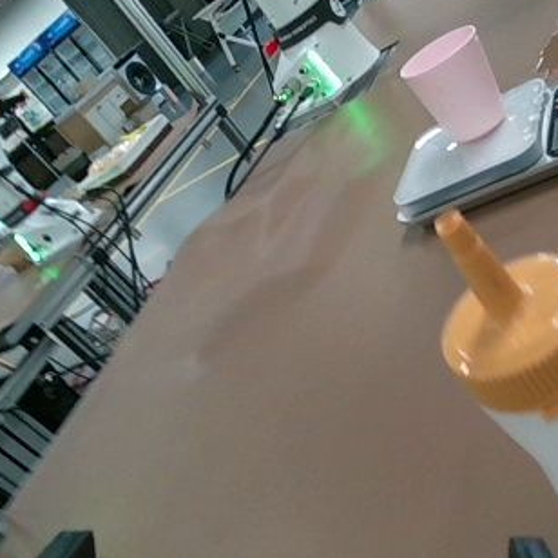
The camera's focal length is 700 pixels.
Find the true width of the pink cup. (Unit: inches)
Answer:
2.6 in
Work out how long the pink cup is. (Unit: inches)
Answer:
3.9 in
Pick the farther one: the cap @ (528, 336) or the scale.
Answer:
the scale
